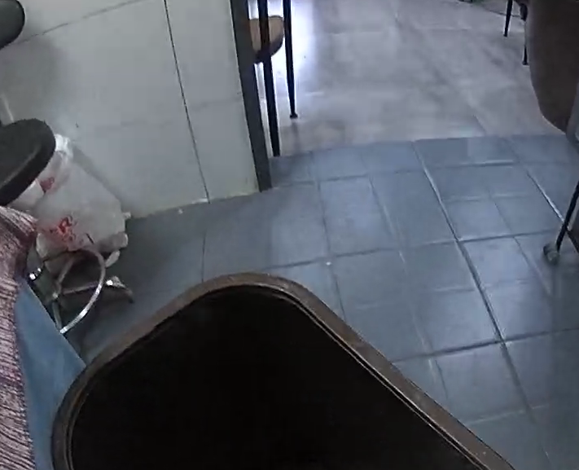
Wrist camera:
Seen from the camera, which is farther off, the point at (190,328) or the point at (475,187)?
point at (475,187)
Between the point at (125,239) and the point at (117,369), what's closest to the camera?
point at (117,369)
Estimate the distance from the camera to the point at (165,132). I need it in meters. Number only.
1.186
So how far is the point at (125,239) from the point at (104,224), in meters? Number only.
0.082
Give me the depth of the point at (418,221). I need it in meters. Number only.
1.179
